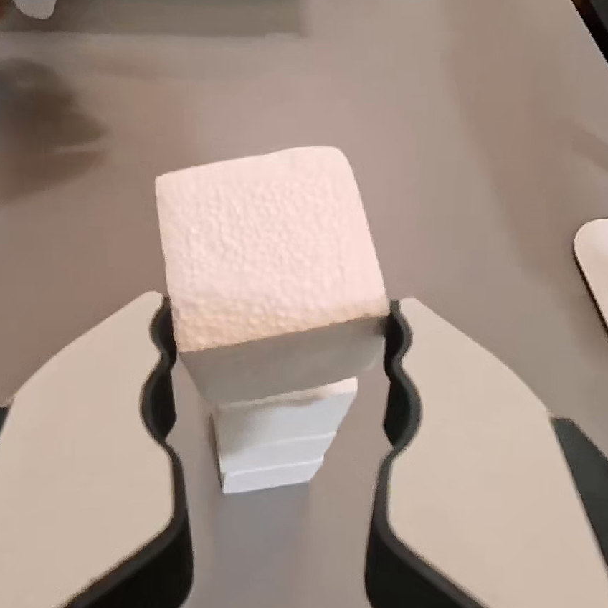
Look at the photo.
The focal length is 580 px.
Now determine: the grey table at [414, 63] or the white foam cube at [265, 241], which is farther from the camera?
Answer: the grey table
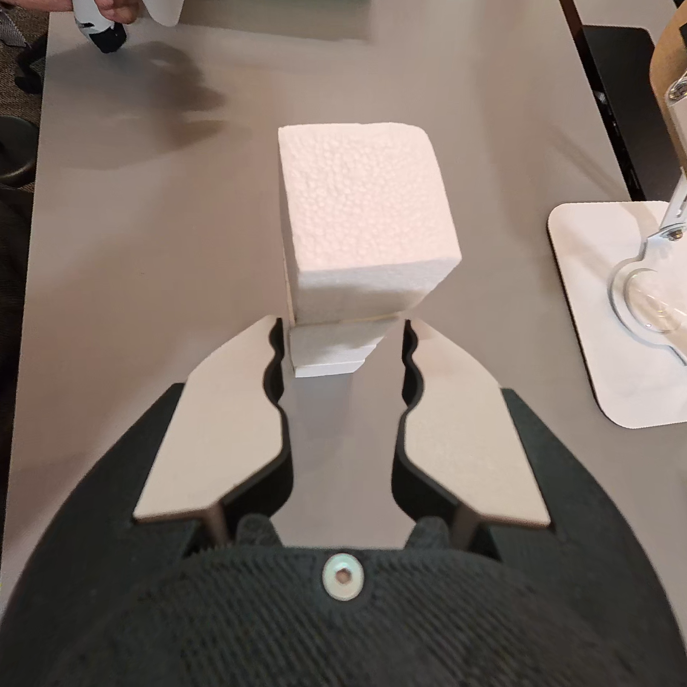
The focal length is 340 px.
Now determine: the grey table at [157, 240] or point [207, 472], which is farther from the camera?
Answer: the grey table at [157, 240]
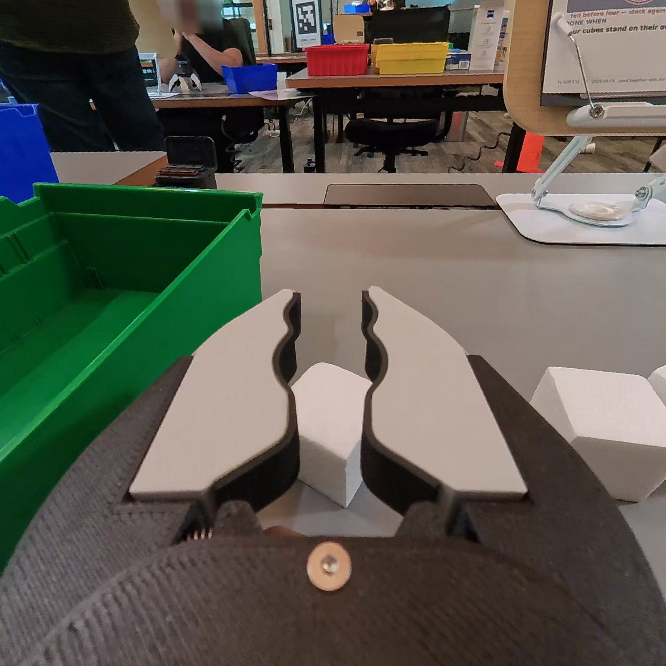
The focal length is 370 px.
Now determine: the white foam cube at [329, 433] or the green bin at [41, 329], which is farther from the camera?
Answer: the green bin
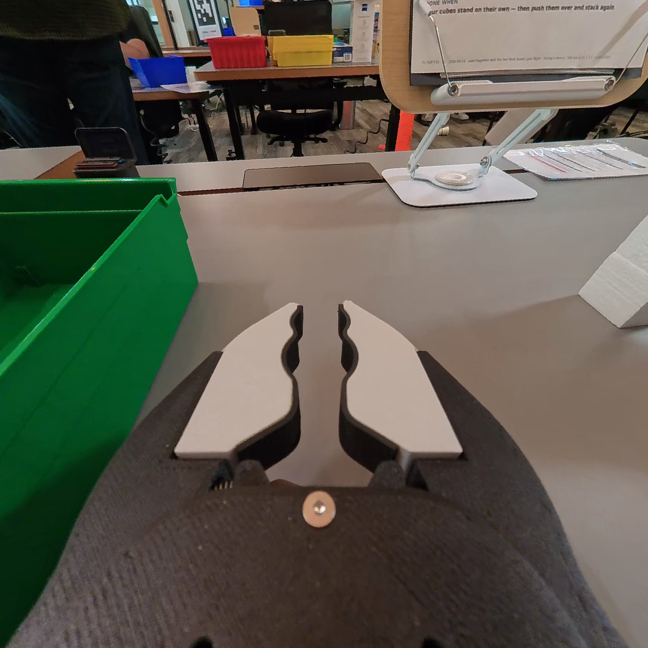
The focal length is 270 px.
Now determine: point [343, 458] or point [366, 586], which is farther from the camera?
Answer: point [343, 458]
